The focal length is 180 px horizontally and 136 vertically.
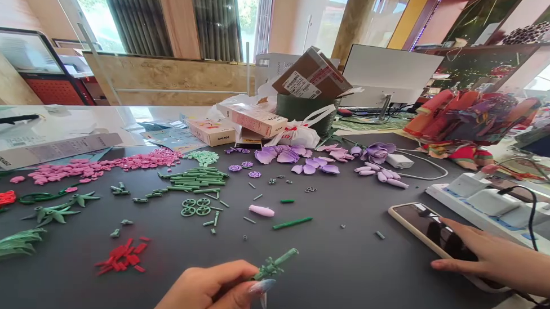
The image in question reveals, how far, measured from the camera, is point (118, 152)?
480mm

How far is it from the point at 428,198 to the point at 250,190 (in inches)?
15.40

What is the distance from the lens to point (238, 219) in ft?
0.927

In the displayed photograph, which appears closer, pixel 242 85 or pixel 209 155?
pixel 209 155

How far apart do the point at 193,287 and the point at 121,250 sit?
0.556 ft

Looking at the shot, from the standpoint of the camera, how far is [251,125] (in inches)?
21.72

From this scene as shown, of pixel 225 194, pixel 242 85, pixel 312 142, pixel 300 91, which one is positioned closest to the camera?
pixel 225 194

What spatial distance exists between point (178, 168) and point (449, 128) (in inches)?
39.15

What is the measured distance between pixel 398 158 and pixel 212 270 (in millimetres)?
575

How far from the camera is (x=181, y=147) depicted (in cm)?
52.1

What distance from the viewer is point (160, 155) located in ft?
1.500

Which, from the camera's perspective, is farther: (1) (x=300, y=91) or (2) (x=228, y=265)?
(1) (x=300, y=91)

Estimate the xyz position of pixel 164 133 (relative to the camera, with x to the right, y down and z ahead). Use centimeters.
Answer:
(-38.2, -9.2, 61.5)

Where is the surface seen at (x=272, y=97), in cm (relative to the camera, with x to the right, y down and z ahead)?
(-1.3, -34.9, 86.8)

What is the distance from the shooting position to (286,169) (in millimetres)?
443

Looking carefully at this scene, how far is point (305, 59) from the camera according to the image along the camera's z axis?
0.598m

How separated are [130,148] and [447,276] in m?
0.745

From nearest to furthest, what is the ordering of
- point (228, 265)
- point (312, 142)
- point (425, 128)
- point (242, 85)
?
1. point (228, 265)
2. point (312, 142)
3. point (425, 128)
4. point (242, 85)

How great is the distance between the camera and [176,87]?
2.236 meters

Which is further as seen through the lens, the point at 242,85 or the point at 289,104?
the point at 242,85

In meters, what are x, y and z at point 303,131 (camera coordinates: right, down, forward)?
(0.093, -0.098, 0.595)

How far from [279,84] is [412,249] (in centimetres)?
70.7

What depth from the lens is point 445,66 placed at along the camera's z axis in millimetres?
2654
